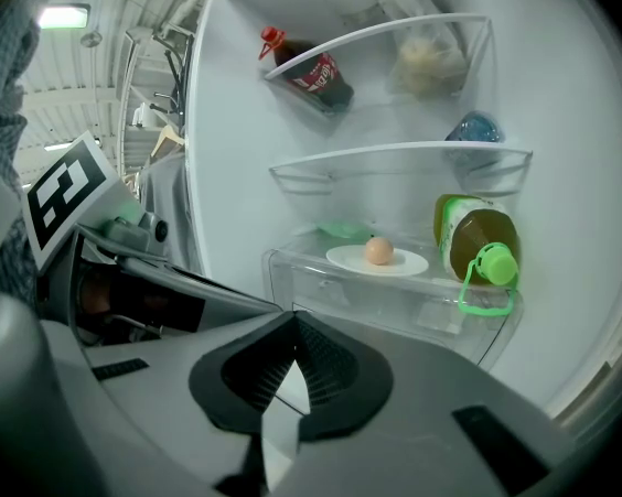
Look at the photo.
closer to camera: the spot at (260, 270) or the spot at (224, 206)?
spot at (224, 206)
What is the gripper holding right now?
Nothing that can be seen.
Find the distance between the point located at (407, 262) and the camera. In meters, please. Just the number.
0.247
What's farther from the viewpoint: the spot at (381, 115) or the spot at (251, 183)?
spot at (381, 115)
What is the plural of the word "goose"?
Geese.
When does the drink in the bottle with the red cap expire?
The photo doesn't show its expiry date, so I can't tell.
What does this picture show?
A gripper's wide-angle camera looks into an open fridge with some bottles, a bag and a round item on a white plate.
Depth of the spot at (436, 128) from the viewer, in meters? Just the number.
0.312
